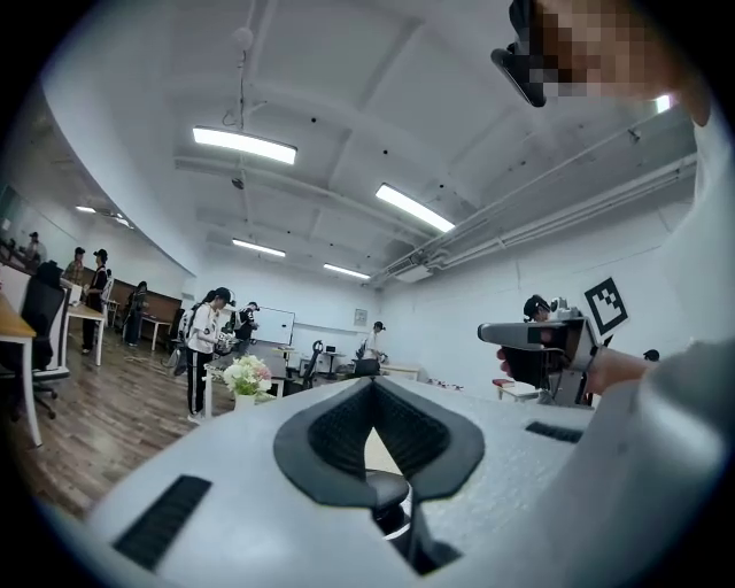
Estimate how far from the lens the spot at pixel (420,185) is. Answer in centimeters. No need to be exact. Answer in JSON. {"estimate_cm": 260}
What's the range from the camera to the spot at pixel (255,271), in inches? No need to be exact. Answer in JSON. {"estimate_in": 178}
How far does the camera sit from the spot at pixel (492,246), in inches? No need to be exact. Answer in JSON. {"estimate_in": 98}
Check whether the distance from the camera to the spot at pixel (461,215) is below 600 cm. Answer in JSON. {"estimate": true}
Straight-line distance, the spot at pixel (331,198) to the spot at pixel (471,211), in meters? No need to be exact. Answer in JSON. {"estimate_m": 2.66}
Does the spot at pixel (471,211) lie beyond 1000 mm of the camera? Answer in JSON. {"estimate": true}
